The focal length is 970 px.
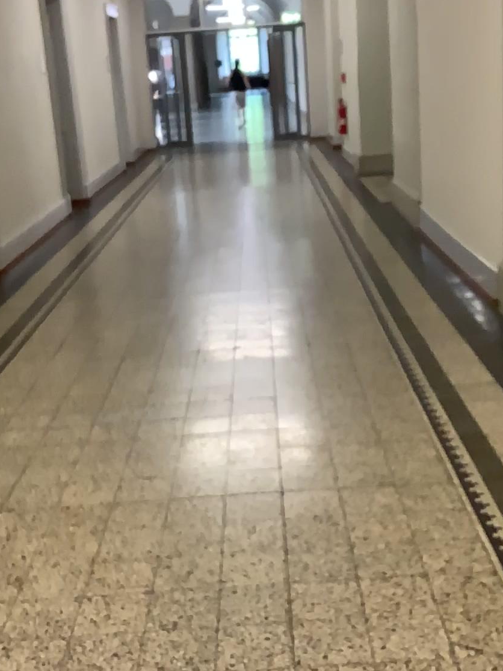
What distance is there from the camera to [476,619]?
2615 mm

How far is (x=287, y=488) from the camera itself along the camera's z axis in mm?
3474

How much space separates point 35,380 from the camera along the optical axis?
4853 millimetres

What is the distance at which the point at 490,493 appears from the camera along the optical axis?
3.33m

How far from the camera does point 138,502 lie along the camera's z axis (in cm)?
344

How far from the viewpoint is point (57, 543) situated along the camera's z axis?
3186 mm

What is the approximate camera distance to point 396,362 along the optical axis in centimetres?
475
